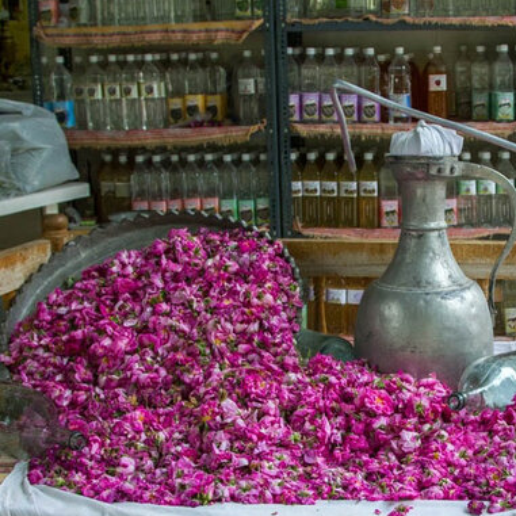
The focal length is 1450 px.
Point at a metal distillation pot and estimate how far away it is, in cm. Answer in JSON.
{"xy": [428, 281], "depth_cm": 334.5}
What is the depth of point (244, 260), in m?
3.50
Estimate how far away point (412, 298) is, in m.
3.32
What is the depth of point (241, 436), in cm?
308.1
